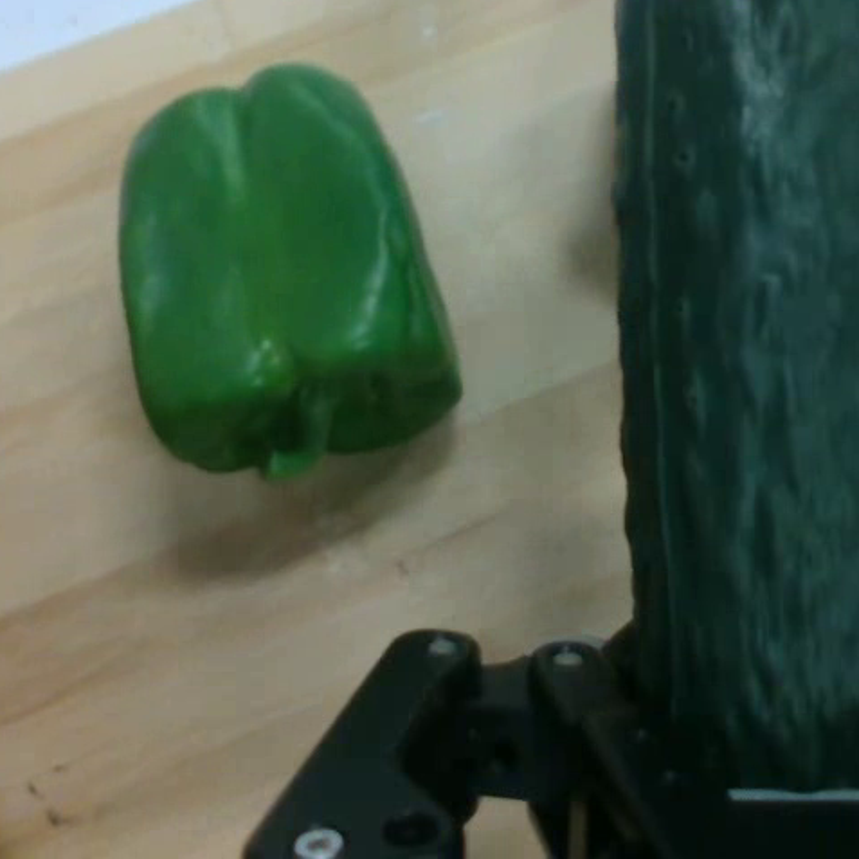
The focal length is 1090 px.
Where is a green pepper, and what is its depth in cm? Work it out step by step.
Location: (280, 292)
Endpoints: (218, 89), (322, 456)
Apparent size = √((322 - 218)² + (456 - 89)²) = 381 px
True size ≈ 8.3 cm
Distance = focal length · true size / apparent size = 1090 · 8.3 / 381 = 23.7 cm
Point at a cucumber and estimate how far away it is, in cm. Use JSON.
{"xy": [751, 353], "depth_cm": 12.3}
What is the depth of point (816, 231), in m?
0.12
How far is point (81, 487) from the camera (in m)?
0.27
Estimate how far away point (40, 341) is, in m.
0.28
